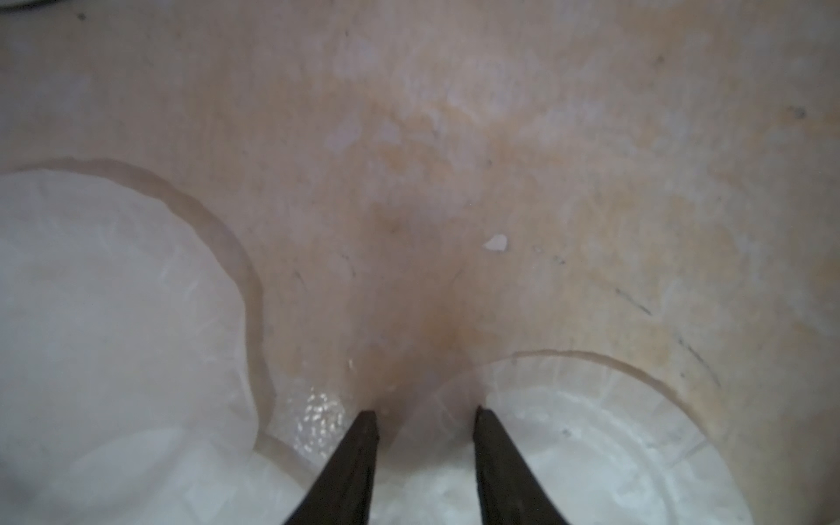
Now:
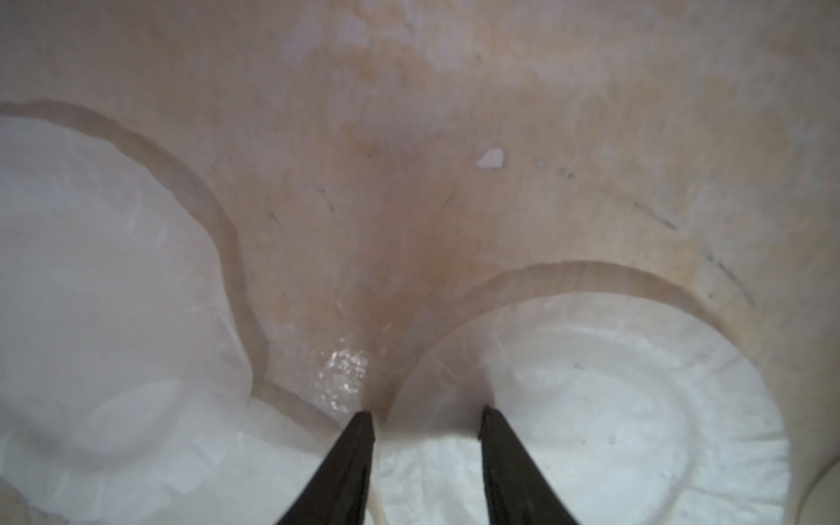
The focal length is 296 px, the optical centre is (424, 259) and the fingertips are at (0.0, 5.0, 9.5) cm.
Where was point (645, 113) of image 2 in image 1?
[623, 218]
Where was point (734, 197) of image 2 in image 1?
[698, 290]
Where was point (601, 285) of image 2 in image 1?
[588, 356]
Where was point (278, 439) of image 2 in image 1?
[272, 496]
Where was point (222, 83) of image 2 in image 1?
[270, 161]
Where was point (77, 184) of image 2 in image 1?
[120, 234]
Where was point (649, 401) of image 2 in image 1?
[627, 476]
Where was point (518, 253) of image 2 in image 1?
[516, 325]
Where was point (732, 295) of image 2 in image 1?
[701, 376]
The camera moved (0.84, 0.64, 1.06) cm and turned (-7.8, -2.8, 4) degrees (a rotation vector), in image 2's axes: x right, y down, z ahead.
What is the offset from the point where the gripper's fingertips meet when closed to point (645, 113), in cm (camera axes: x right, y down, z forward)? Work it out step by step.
Same point in image 1: (623, 218)
Lens distortion: small, but non-square pixels can throw off triangulation
Depth by eye: about 7.6 cm
Right of the camera: about 5.7 cm
Down from the camera: about -3.5 cm
From the fingertips = (right, down, depth) - fingertips = (5.7, -3.5, 7.6) - (0.0, 5.0, 9.5) = (5.7, -8.5, -1.9) cm
If I closed now, would that point be between the fingertips? no
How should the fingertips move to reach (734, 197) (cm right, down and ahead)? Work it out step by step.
Same point in image 1: (698, 290)
Lens distortion: small, but non-square pixels can throw off triangulation
Depth by eye: about 7.9 cm
Right of the camera = (x - centre x) * depth / focal length = (734 - 424) * 7.9 / 296 = 8.3 cm
Down from the camera = (y - centre y) * depth / focal length = (197 - 259) * 7.9 / 296 = -1.7 cm
From the fingertips = (right, down, depth) - fingertips = (8.3, -1.7, 7.9) - (0.0, 5.0, 9.5) = (8.3, -6.7, -1.6) cm
If I closed now, would that point be between the fingertips? no
